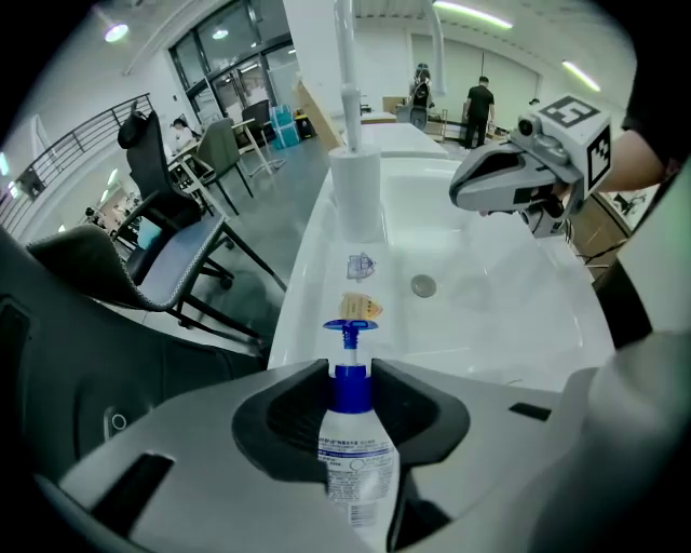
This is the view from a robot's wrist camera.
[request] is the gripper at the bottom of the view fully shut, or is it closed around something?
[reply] closed around something
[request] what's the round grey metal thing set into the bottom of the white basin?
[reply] a sink drain
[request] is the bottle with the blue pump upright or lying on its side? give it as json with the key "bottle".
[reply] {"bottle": "upright"}
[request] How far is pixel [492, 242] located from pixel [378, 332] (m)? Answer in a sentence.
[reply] The actual distance between pixel [492, 242] and pixel [378, 332] is close to 0.369 m.
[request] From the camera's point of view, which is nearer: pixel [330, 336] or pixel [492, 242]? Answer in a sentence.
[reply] Between pixel [330, 336] and pixel [492, 242], the one that comes first in depth is pixel [330, 336].
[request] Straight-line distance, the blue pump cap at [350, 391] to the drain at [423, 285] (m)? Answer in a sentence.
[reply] Taking depth into account, the blue pump cap at [350, 391] and the drain at [423, 285] are 0.303 m apart.
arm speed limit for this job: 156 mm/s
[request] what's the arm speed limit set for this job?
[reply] the arm speed limit is 156 mm/s.
